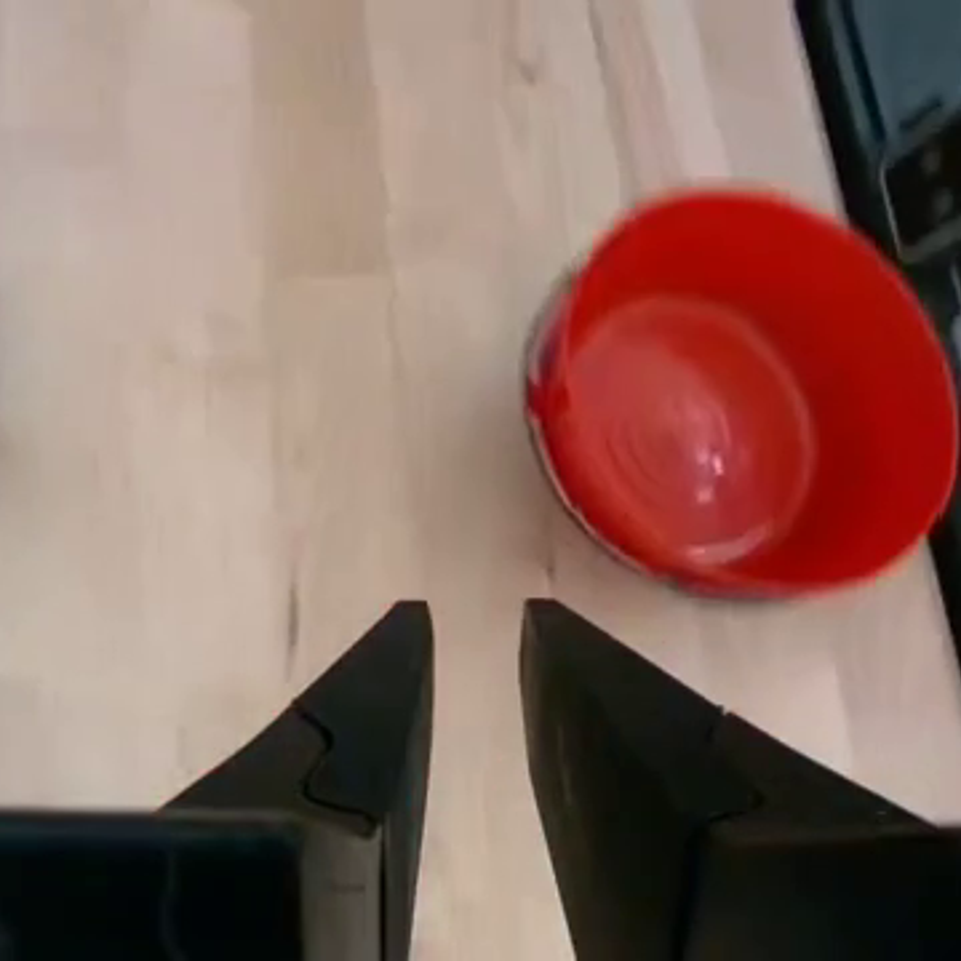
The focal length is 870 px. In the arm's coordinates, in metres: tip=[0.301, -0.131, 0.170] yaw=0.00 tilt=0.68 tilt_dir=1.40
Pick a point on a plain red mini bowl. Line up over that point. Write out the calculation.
Plain red mini bowl: at (746, 396)
Spot straight below the gripper: (331, 724)
Gap right in the image ≈ 0.134 m
Gap up in the image ≈ 0.105 m
Image right, in the arm's axes = (cos(yaw), sin(yaw)) = (cos(0.00), sin(0.00)) = (1.000, 0.000)
Image up, in the arm's axes = (-sin(yaw), cos(yaw)) = (0.000, 1.000)
Move = gap right × image right + gap up × image up = 0.134 × (1.000, 0.000) + 0.105 × (0.000, 1.000) = (0.134, 0.105) m
New position = tip + move = (0.301, -0.131) + (0.134, 0.105) = (0.435, -0.026) m
Distance to move = √(0.134² + 0.105²) = 0.170 m
Lined up to begin with (within 0.02 m)? 0.170 ≥ 0.02, so no
